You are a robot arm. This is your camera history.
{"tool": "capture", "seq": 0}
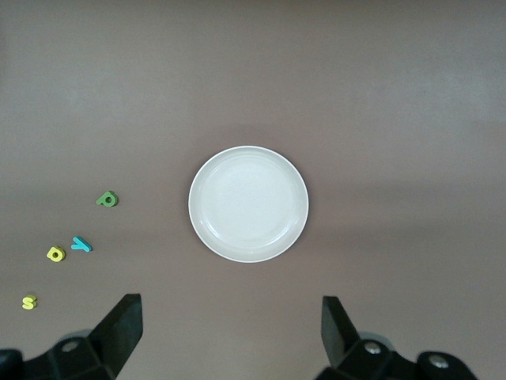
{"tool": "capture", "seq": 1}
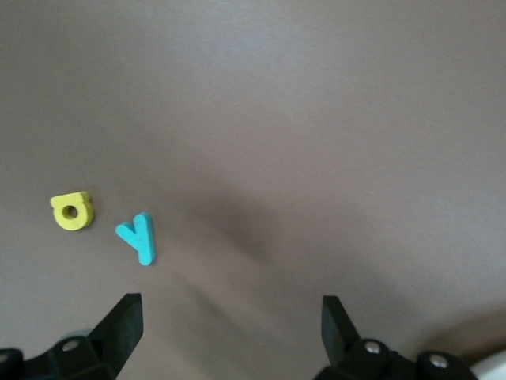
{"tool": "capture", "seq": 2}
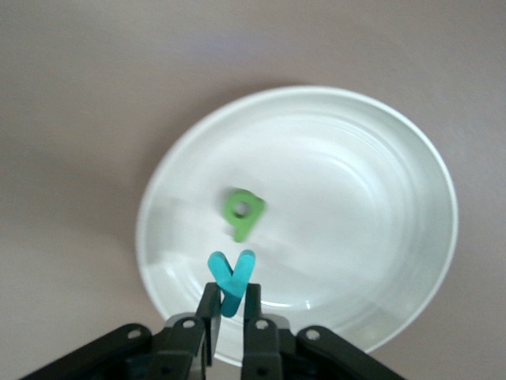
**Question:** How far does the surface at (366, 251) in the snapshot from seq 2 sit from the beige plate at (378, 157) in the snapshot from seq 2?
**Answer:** 6.9 cm

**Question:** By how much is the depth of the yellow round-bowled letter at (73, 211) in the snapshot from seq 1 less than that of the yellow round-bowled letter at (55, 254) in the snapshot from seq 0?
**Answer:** 33.9 cm

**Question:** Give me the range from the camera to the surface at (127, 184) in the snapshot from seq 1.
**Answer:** 20.7 cm

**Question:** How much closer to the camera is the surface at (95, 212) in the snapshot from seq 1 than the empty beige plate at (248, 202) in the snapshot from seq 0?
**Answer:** 31.4 cm

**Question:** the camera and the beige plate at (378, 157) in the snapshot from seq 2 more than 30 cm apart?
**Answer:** No

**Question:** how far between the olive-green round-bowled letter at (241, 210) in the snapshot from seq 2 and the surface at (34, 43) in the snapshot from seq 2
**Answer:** 15.0 cm

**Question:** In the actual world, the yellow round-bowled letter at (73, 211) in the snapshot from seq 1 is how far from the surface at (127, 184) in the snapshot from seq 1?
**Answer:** 4.4 cm

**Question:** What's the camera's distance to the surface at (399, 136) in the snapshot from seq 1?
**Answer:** 18.5 cm

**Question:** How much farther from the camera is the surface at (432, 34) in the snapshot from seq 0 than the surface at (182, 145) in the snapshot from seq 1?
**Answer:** 27.6 cm

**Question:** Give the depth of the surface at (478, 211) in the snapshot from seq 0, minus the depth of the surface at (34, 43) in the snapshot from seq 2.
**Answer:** 35.8 cm

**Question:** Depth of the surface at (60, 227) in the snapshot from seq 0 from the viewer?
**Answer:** 54.5 cm

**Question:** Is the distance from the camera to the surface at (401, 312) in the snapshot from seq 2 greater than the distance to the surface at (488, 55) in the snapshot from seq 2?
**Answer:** Yes

